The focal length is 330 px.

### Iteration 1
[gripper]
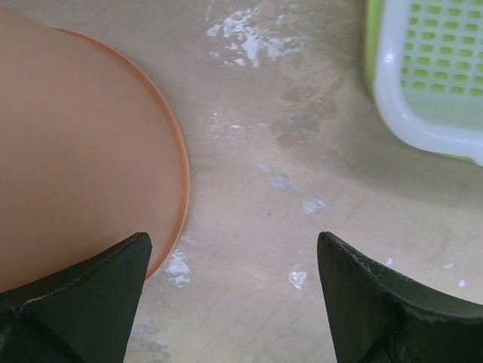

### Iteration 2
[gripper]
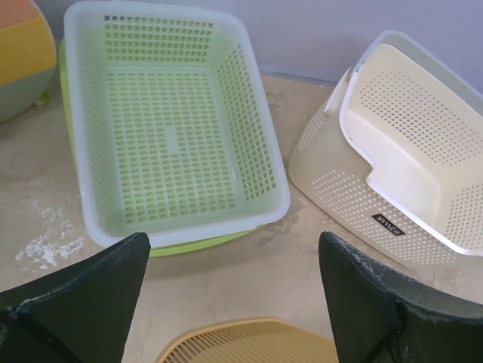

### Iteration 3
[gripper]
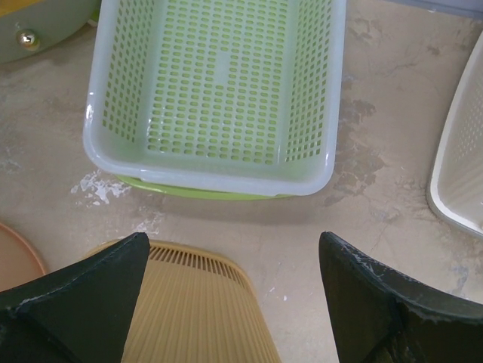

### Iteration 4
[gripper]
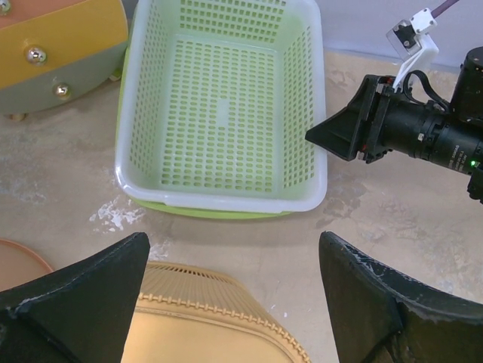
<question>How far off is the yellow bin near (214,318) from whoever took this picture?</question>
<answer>approximately 18 centimetres</answer>
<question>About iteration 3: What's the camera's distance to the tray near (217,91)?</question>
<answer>approximately 46 centimetres</answer>
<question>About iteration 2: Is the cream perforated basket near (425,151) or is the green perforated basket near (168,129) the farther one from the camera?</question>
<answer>the cream perforated basket</answer>
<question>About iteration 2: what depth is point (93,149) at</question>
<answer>approximately 42 centimetres</answer>
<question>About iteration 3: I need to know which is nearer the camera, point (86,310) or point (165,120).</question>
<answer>point (86,310)</answer>
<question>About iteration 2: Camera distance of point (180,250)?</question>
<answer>approximately 42 centimetres</answer>
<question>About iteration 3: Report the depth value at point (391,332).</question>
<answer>approximately 8 centimetres</answer>
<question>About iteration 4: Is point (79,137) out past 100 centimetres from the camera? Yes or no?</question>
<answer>no</answer>
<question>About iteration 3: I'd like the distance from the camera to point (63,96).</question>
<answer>approximately 43 centimetres</answer>
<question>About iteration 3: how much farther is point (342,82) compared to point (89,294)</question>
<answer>approximately 40 centimetres</answer>
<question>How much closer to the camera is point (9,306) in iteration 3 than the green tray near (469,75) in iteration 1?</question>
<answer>19 centimetres</answer>
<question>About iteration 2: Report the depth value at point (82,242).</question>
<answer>approximately 46 centimetres</answer>
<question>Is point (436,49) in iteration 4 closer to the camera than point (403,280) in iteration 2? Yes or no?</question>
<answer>no</answer>
